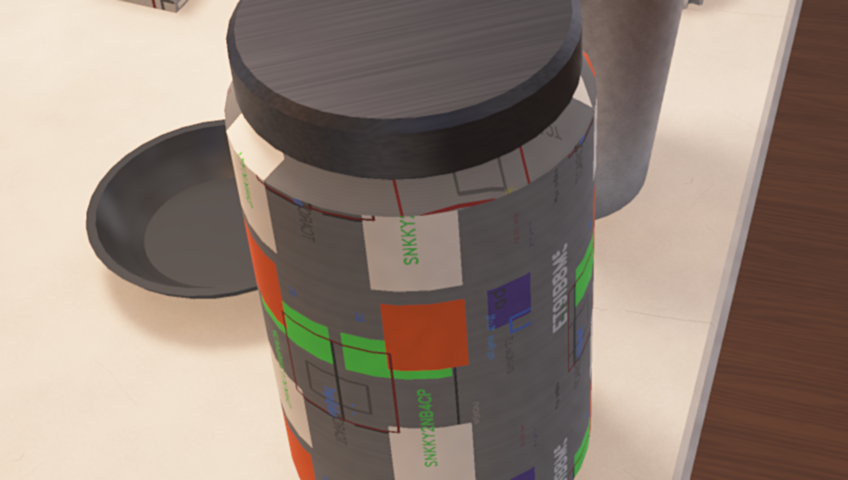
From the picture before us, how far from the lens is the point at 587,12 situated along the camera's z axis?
385 millimetres

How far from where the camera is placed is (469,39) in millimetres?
293

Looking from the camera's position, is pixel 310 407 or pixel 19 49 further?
pixel 19 49

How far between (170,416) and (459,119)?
16.3cm

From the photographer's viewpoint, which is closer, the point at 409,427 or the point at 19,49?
the point at 409,427

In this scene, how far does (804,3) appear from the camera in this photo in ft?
6.566

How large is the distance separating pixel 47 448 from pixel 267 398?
60 mm

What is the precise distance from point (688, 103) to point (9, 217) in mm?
221

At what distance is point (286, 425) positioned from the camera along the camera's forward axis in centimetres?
37.1

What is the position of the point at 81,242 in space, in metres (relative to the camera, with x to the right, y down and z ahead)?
(-0.105, 0.001, 0.458)

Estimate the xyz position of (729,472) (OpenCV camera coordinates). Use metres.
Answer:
(0.296, 0.225, 1.445)

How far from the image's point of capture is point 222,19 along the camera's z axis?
54.1 cm

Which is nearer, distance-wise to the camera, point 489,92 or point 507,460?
point 489,92

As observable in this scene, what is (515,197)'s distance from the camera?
291 millimetres

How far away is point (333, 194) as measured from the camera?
28.9 centimetres

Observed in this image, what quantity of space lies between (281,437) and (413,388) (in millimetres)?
86

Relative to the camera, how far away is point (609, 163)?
43.3cm

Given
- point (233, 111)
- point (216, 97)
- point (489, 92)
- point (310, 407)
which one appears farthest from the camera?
point (216, 97)

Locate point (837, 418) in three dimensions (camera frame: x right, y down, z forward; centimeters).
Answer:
(41.1, 17.7, 148.5)

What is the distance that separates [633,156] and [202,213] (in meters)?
0.132

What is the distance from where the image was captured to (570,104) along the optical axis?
30.2 cm

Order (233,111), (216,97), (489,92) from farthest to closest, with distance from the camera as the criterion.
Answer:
(216,97)
(233,111)
(489,92)

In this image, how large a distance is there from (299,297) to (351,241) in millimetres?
27
